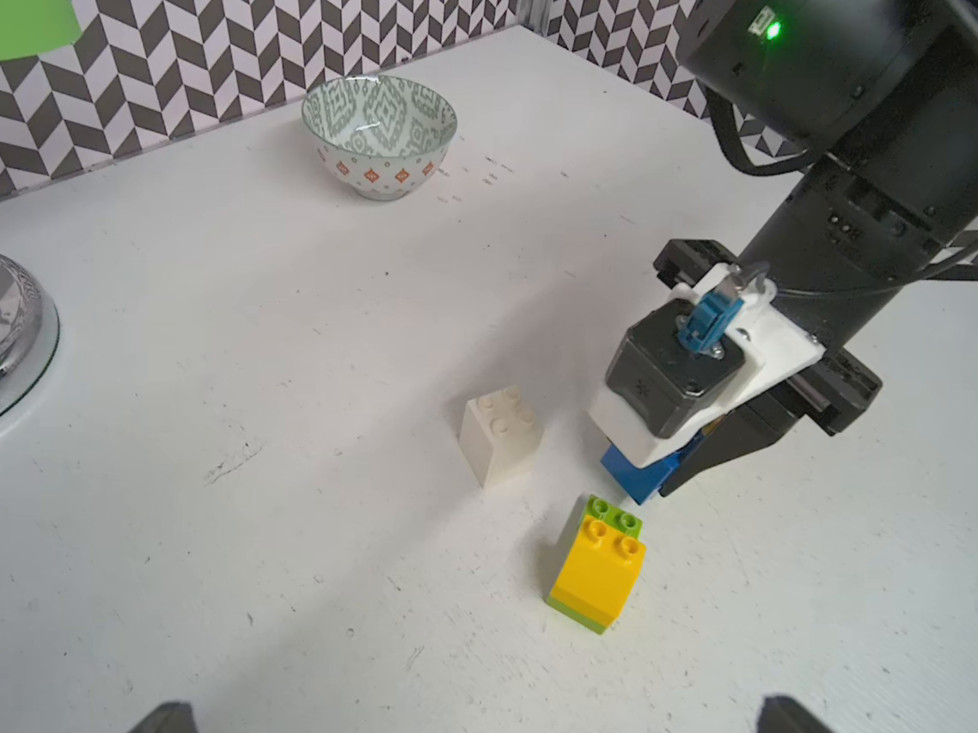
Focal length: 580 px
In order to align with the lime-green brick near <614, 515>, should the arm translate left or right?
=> That's right.
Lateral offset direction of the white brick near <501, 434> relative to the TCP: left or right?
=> Right, that's it.
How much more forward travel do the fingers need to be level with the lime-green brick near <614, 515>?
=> 6.3 inches or so.
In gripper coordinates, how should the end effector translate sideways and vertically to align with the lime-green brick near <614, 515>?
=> Move the gripper 3.3 inches to the right and 3.7 inches down.
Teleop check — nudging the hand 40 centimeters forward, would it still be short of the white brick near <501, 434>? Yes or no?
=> No
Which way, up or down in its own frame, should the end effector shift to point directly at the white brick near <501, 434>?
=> For pointing at the white brick near <501, 434>, the required vertical shift in the gripper frame is down.
